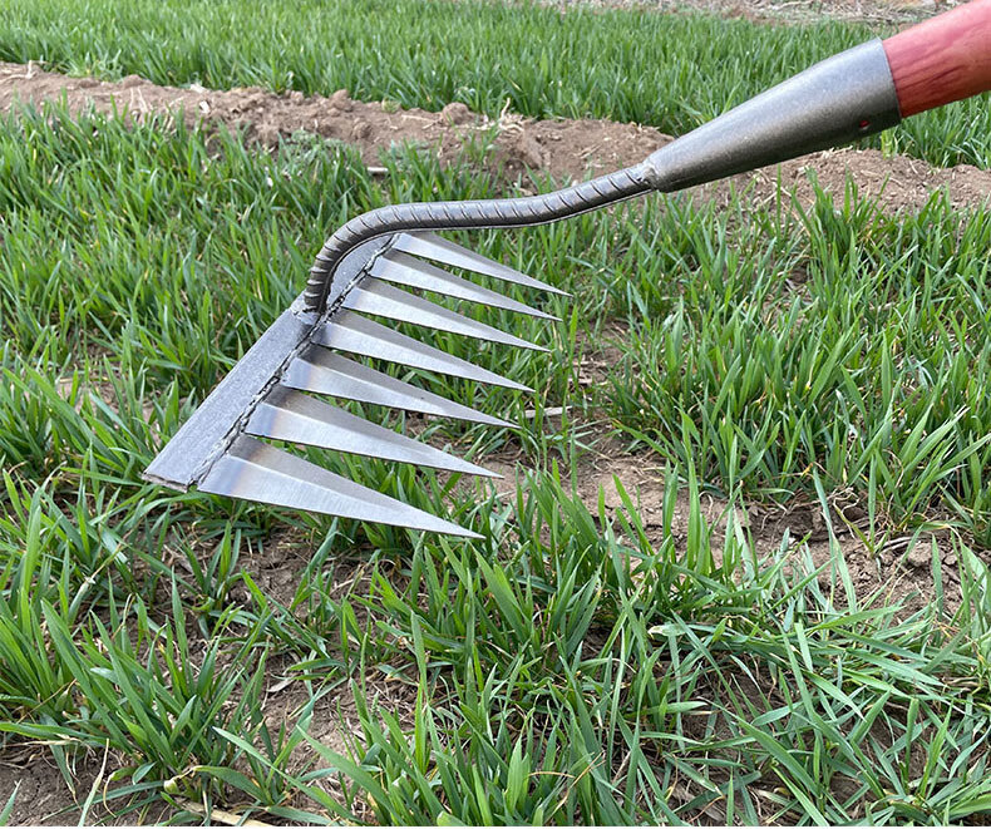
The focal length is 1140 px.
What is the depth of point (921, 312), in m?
0.644
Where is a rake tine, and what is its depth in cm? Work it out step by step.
Pixel: (309, 488)
Opposite edges: (216, 463), (479, 536)
Span in pixels = sqrt((479 - 216)^2 + (536 - 463)^2) = 273 px
True span ≈ 11.1 cm
Distance from the camera = focal length * true span / span in pixels = 1140 * 11.1 / 273 = 46.4 cm
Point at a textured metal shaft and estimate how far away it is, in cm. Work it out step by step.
Pixel: (675, 166)
Opposite edges: (314, 271), (891, 85)
Span in pixels = sqrt((891 - 314)^2 + (271 - 85)^2) = 606 px
True span ≈ 23.8 cm
Distance from the camera = focal length * true span / span in pixels = 1140 * 23.8 / 606 = 44.8 cm
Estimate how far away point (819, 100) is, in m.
0.434
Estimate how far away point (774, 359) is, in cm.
58.9
